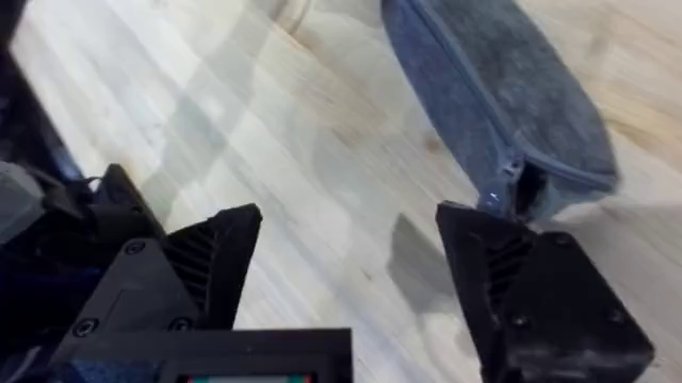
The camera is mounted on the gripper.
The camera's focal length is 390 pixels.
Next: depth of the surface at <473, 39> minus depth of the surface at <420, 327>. -9.3 cm, approximately.
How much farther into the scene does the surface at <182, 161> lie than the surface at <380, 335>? 14.1 cm farther.
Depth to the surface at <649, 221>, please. 25.5 cm, roughly.
